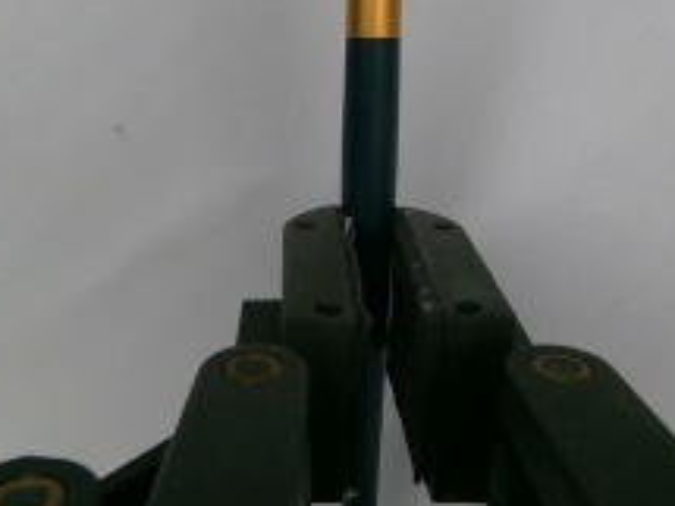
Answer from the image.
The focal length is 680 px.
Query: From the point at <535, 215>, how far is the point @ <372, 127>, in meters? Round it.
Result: about 0.05 m
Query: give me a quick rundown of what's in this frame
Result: A dark gripper has its two jaws closed around a slim, dark green rod with a gold section at the top of the frame. Behind it is a plain pale grey surface with soft shading. Brass-coloured rings are visible on the gripper's joints.
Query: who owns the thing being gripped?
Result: The photo can't tell me who owns it.
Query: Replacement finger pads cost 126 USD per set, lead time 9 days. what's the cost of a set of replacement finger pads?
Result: 126 USD
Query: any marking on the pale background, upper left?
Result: A small dark speck
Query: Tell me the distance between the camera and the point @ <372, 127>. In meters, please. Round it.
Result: about 0.10 m
